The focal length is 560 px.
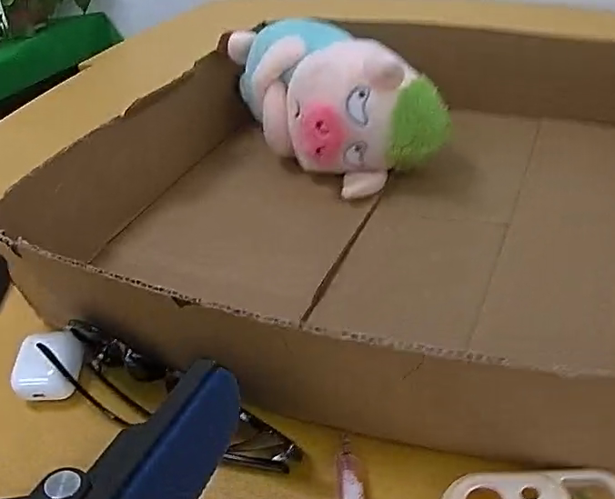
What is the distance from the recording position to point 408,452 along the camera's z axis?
225 mm

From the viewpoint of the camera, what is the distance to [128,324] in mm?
241

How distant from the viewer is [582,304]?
0.874 ft

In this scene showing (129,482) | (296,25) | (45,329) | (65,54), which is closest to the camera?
(129,482)

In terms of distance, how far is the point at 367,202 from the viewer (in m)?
0.373

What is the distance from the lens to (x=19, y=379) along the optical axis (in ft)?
0.894

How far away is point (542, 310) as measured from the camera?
0.881 feet

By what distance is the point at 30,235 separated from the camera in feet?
1.060

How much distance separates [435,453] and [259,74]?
0.944 feet

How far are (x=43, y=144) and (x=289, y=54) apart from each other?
349 millimetres

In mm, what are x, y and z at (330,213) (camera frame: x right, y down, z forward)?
(15, -24, 370)

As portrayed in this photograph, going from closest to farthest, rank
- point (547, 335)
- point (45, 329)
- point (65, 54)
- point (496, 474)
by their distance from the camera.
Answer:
point (496, 474) < point (547, 335) < point (45, 329) < point (65, 54)

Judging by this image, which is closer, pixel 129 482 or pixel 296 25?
pixel 129 482

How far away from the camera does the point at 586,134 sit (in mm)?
407

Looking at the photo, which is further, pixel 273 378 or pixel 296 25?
pixel 296 25

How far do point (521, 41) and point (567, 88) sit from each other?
56mm

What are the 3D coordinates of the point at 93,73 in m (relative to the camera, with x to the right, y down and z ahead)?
(-0.339, -0.250, 0.779)

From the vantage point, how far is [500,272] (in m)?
0.298

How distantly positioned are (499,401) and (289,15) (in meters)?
0.839

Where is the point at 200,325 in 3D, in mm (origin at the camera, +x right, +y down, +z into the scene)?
(-42, 29, 211)

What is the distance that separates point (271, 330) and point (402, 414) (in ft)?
0.194

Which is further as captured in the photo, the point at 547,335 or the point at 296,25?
the point at 296,25

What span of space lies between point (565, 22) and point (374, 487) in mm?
754
